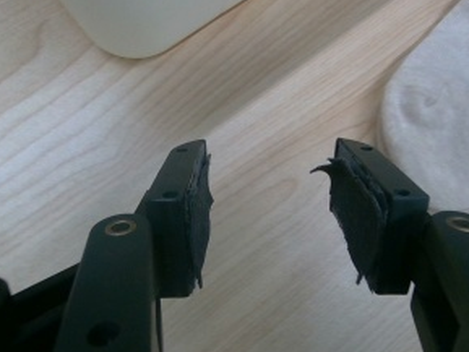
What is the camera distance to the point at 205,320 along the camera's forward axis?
0.145 m

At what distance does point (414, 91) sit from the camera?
173mm

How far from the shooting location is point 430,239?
2.84 inches

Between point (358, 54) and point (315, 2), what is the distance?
1.39 inches

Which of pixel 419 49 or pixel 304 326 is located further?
pixel 419 49

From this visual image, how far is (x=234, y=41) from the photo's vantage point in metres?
0.173

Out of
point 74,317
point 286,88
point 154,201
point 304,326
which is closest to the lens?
point 74,317

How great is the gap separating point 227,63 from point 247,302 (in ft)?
0.360

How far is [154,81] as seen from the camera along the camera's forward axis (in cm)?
16.6

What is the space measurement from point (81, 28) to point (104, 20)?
3.1cm

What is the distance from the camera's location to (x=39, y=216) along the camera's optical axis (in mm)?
150

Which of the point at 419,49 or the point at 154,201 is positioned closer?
the point at 154,201

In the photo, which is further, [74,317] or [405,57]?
[405,57]

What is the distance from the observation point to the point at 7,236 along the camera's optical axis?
0.485 feet

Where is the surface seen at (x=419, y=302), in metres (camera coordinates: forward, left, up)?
(0.072, -0.039, -0.027)

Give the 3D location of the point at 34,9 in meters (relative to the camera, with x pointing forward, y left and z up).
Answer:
(0.170, 0.095, 0.080)

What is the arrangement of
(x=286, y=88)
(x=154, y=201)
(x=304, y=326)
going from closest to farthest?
(x=154, y=201) < (x=304, y=326) < (x=286, y=88)

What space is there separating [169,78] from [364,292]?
131mm

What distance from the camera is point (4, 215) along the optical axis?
0.149m

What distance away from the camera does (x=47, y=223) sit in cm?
15.0

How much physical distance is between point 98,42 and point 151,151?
0.178ft

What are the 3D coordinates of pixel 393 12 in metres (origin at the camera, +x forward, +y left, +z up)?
(0.183, -0.084, 0.087)

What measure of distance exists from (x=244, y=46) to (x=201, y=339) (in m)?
0.135
